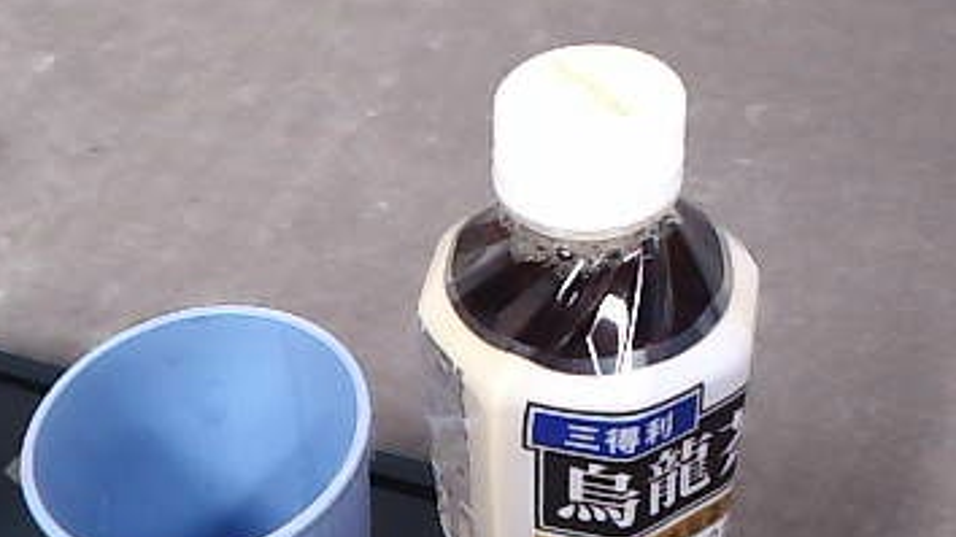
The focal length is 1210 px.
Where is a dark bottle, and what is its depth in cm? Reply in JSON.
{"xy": [590, 489], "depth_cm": 21.5}
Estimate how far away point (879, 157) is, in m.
0.488
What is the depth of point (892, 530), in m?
0.369
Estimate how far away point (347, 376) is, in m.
0.292
